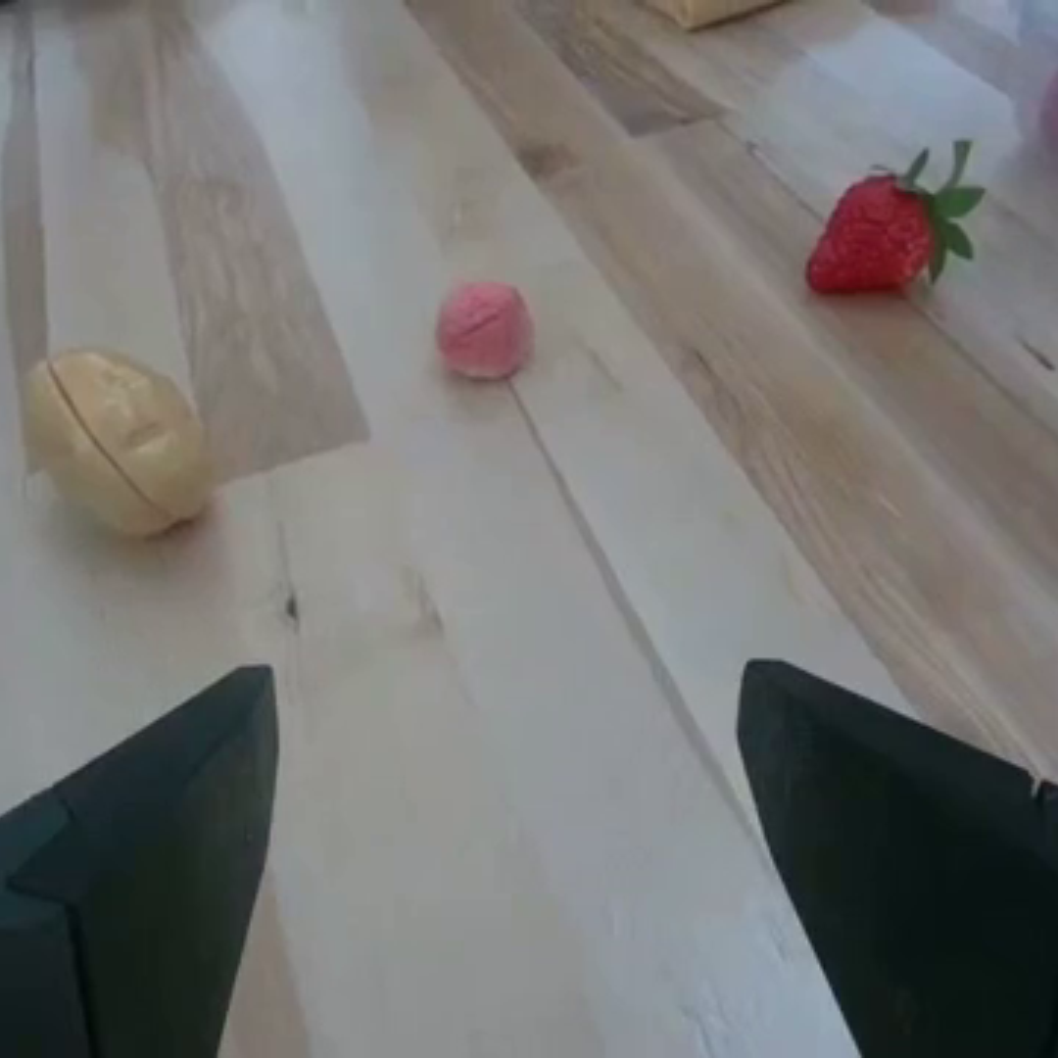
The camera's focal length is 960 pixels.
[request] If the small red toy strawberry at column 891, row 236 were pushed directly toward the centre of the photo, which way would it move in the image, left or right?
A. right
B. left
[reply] B. left
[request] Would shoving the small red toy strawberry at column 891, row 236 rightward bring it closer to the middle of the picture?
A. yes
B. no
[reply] B. no
